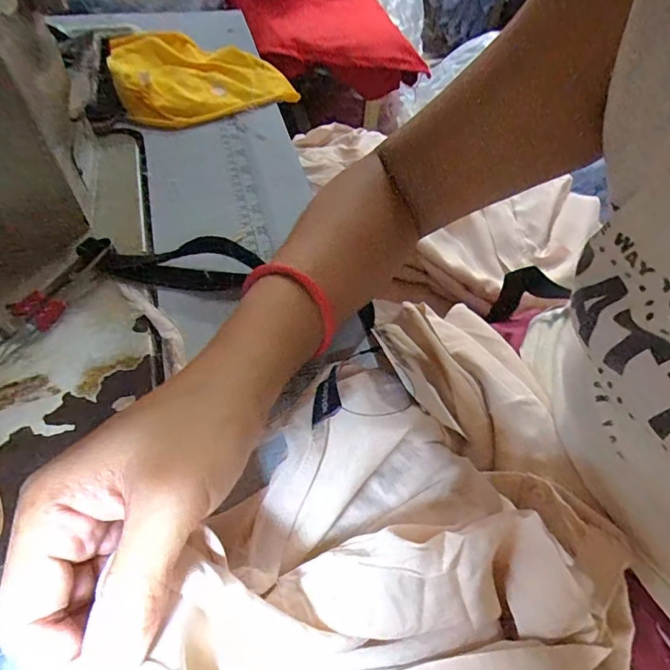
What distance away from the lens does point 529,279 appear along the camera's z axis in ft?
1.429

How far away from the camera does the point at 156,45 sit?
0.483 m

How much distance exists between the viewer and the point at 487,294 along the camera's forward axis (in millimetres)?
536

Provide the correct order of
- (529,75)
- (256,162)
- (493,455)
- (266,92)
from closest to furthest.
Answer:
(529,75) < (493,455) < (256,162) < (266,92)

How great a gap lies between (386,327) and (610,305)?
18.1 centimetres

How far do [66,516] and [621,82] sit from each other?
0.257m

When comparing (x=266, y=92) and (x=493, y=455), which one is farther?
(x=266, y=92)

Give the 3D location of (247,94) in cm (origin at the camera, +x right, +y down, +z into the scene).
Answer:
(-8.5, -23.1, 45.8)

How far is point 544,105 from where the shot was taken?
10.40 inches

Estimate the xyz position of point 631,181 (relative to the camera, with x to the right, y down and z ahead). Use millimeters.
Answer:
(128, -66, 206)

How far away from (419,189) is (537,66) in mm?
91

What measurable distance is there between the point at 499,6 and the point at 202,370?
2.226 m

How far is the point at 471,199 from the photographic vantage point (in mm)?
310

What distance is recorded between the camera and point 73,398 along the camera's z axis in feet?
0.873

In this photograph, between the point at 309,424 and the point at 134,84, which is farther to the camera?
the point at 134,84

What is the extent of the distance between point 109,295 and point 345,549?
0.216 m

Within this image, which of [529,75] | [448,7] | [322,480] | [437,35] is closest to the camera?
[322,480]

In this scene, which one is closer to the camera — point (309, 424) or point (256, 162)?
point (309, 424)

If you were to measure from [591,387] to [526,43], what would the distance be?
19.3 cm

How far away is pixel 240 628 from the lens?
0.173 m

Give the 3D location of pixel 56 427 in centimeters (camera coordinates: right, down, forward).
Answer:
(-15.0, 5.0, 25.5)

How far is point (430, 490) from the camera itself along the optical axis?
235 mm

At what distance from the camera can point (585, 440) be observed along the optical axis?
0.948 feet
